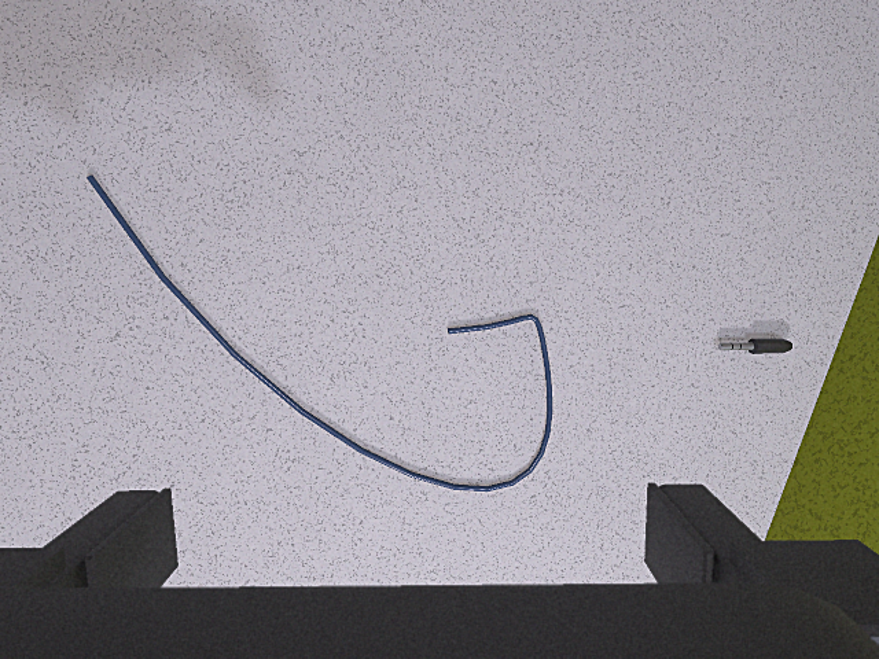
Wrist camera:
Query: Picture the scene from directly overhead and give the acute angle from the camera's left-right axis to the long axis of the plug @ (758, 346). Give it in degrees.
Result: 0°
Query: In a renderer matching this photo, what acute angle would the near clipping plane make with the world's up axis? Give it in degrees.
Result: 80°
